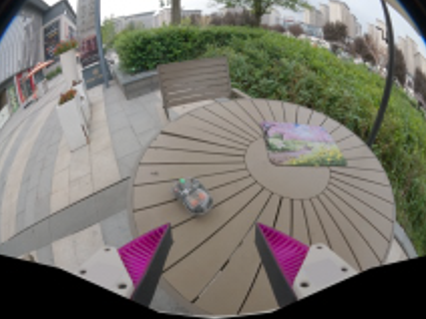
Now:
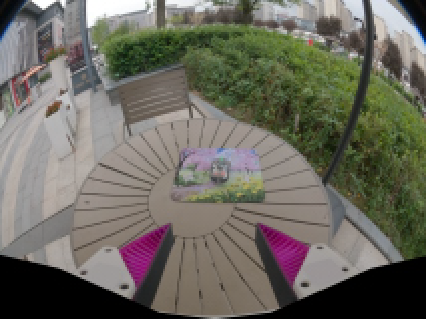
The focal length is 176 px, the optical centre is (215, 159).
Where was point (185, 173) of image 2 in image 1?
[275, 141]
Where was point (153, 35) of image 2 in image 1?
[172, 31]
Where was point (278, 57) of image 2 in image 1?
[298, 58]
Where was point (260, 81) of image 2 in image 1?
[283, 79]
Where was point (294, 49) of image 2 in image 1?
[311, 51]
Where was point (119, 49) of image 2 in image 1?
[137, 42]
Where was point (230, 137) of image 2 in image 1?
[297, 115]
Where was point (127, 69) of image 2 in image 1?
[144, 63]
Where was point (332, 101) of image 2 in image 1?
[355, 99]
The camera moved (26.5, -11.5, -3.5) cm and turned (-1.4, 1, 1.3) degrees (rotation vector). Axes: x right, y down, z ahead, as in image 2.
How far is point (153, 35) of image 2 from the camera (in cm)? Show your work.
Match in image 1: (172, 31)
Lens distortion: too large to triangulate
Depth by eye: about 263.4 cm
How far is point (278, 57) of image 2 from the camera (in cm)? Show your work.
Match in image 1: (298, 58)
Lens distortion: too large to triangulate
Depth by eye: about 206.1 cm
